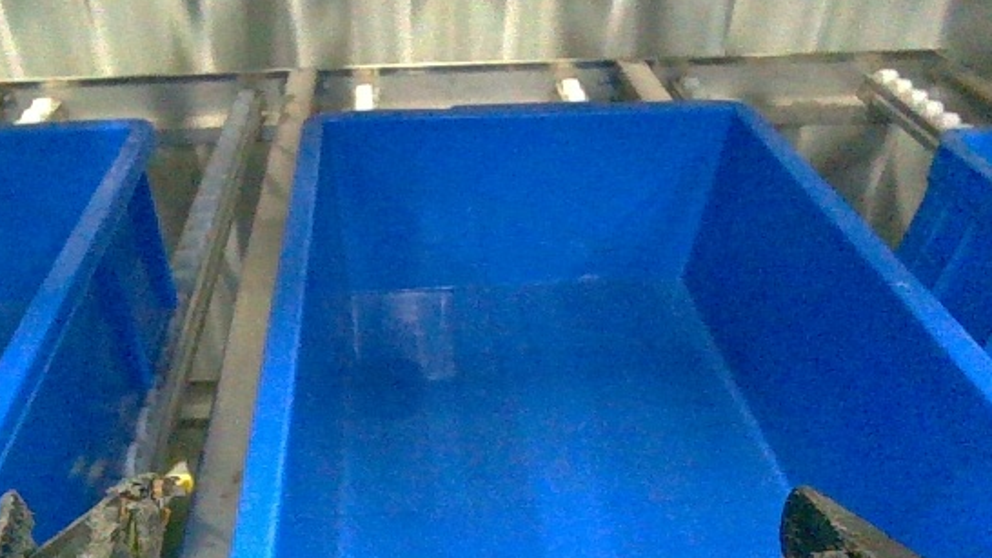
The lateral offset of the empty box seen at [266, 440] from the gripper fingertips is 7.7 centimetres to the left.
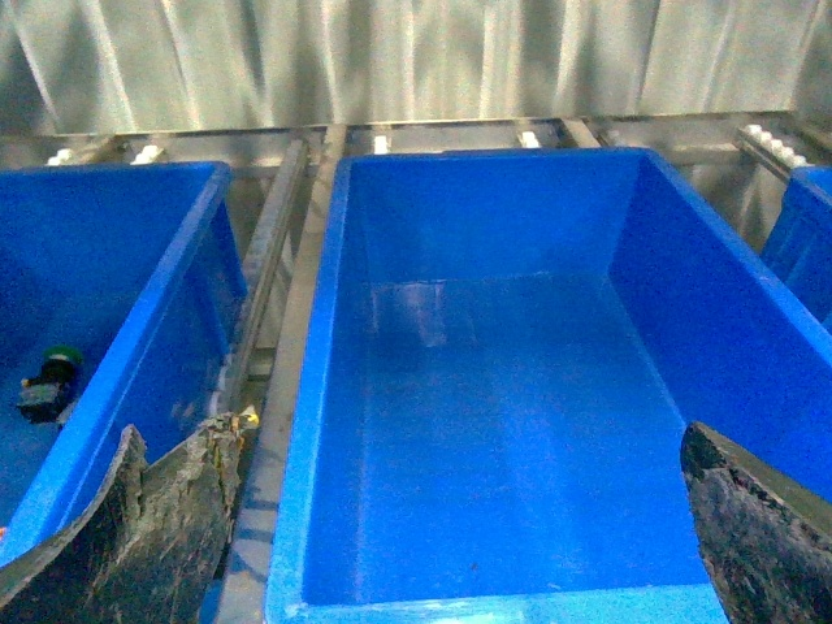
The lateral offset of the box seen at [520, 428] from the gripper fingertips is 9.4 centimetres to the right.
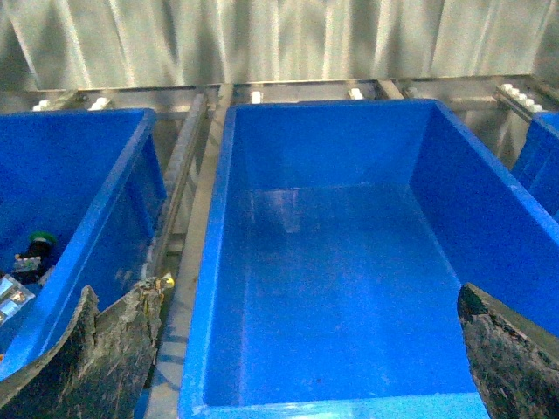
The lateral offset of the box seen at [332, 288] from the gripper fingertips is 6.9 centimetres to the right.
